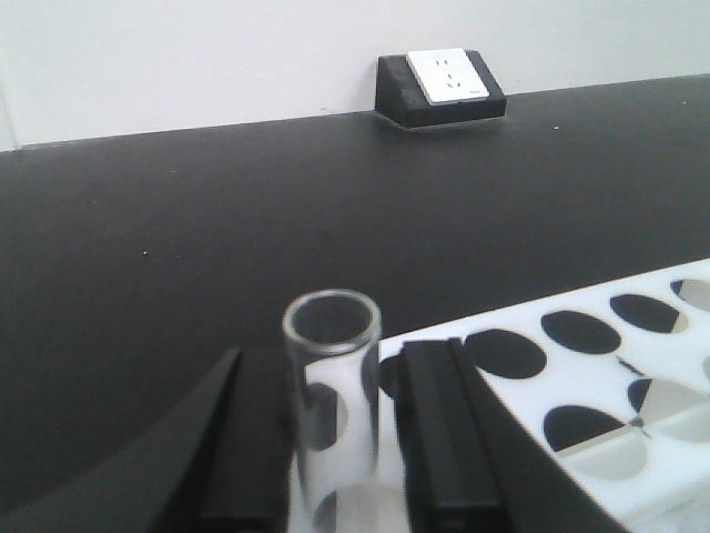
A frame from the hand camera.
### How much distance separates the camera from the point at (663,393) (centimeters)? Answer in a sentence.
From the lens, the point at (663,393) is about 15.0 centimeters away.

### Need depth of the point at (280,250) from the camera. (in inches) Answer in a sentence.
The camera sees the point at (280,250) at a depth of 15.9 inches.

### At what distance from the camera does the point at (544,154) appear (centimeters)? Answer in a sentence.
Seen from the camera, the point at (544,154) lies at a depth of 59.3 centimeters.

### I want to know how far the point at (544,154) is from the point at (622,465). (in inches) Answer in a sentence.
The distance of the point at (544,154) from the point at (622,465) is about 20.1 inches.

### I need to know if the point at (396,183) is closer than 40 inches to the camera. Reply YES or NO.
YES

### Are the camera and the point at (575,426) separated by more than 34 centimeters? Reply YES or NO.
NO

